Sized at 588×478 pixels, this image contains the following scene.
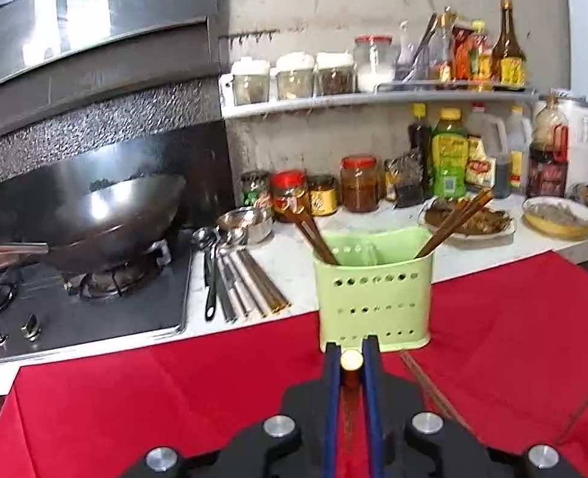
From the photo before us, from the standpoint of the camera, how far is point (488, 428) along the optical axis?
12.22 inches

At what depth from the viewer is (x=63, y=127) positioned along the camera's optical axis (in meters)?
0.758

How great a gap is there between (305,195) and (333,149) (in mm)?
142

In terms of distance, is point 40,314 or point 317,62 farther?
point 317,62

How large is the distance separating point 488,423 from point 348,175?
65.6 cm

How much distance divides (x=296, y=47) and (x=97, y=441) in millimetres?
845

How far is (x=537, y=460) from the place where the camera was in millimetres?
54

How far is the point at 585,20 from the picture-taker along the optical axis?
75.7 cm

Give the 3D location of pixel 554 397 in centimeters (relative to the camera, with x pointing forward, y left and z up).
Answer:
(32.0, -29.0, -17.8)

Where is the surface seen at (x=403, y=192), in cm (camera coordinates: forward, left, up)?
(90.4, -27.1, 11.9)

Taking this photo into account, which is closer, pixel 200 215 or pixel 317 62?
pixel 317 62

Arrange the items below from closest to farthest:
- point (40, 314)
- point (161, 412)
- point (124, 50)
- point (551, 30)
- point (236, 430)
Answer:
1. point (236, 430)
2. point (161, 412)
3. point (40, 314)
4. point (124, 50)
5. point (551, 30)

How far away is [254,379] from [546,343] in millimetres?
385

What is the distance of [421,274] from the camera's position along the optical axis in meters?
0.405

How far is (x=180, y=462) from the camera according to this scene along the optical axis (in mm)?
65

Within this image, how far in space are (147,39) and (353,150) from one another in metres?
0.572

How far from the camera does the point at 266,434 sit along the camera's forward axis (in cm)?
7.4

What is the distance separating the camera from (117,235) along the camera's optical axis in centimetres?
55.0

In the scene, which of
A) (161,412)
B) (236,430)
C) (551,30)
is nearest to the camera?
(236,430)

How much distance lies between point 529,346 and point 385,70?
2.088ft

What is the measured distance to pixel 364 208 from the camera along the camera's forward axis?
896mm

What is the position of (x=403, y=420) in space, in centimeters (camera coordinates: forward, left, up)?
(7.9, -2.5, -4.3)

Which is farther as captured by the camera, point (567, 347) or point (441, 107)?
point (441, 107)
